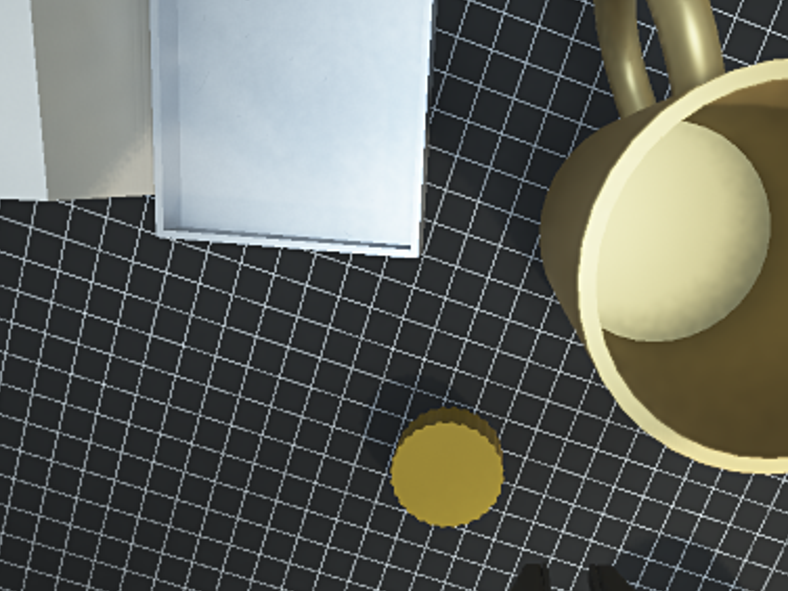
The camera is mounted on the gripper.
fingers to the mug @ (761, 235) forward along the gripper's pointing direction: 3.4 inches
alignment offset from the tool axis to the tray @ (294, 32): 2.8 inches to the left, then 4.4 inches up
the spot at (747, 286) relative to gripper: 2.4 inches to the right, then 1.6 inches up, then 3.4 inches forward
lateral move to align with the cap @ (447, 466): 1.2 inches to the left
TCP line-up move for the mug @ (761, 235): 2.6 inches to the right, then 2.2 inches up
